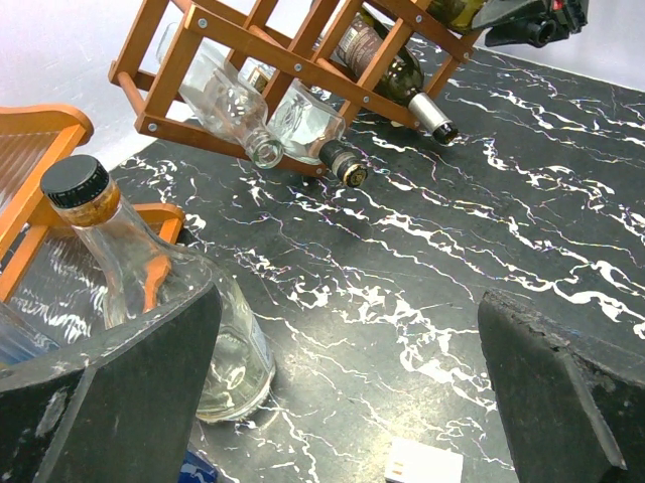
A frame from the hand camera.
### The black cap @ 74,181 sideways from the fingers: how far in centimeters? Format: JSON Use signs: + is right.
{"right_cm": -12.7}

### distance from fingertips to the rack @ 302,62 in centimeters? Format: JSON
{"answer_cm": 35.6}

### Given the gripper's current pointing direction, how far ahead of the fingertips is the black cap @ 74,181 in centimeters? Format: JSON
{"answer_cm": 6.9}

